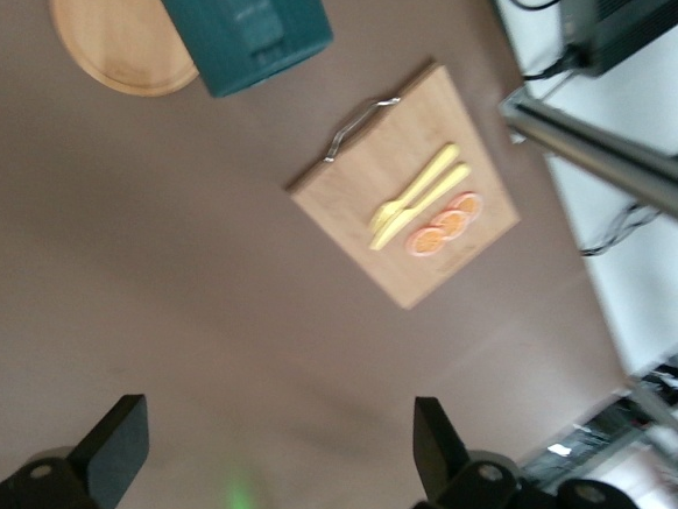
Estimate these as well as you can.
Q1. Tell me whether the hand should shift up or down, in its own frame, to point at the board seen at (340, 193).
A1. up

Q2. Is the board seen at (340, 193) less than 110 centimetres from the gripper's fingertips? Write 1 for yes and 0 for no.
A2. 1

